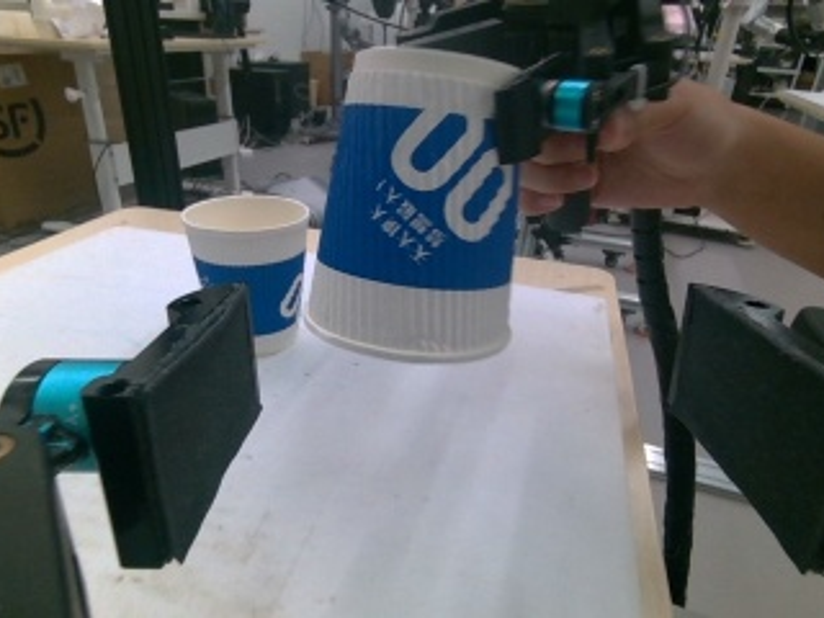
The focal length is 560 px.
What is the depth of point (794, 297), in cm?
207.0
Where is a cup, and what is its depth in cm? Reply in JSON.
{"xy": [408, 297], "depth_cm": 17.3}
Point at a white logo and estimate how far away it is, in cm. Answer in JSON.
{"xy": [423, 181], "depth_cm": 16.6}
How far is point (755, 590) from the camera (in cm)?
97.3
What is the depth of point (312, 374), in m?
0.36
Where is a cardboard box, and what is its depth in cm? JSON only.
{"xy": [6, 124], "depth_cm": 206.8}
